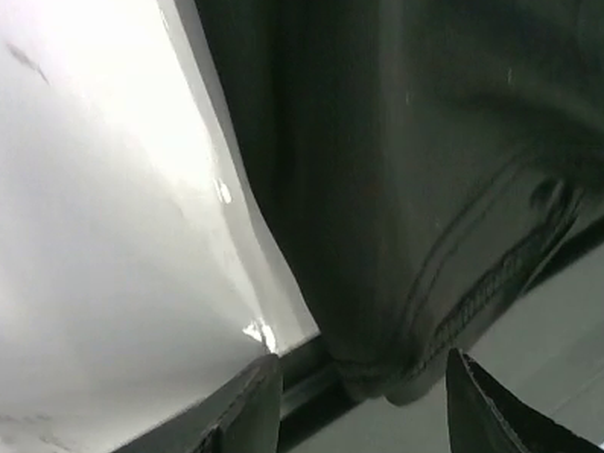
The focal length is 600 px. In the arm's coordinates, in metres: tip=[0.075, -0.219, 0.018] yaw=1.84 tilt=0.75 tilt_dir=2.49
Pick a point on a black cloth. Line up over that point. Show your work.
Black cloth: pixel (446, 95)
Spot straight below the gripper: (336, 352)
Error right in the image ≈ 0.032 m
Error up in the image ≈ 0.063 m
Image right, in the arm's axes = (cos(yaw), sin(yaw)) = (cos(1.84), sin(1.84)) = (-0.266, 0.964)
Image up, in the arm's axes = (-sin(yaw), cos(yaw)) = (-0.964, -0.266)
Move = error right * image right + error up * image up = 0.032 * (-0.266, 0.964) + 0.063 * (-0.964, -0.266) = (-0.069, 0.014) m
Target = tip + move = (0.075, -0.219) + (-0.069, 0.014) = (0.006, -0.205) m
Length of the move = sqrt((-0.069)^2 + 0.014^2) = 0.070 m
Already lined up (within 0.02 m)? 0.070 >= 0.02, so no
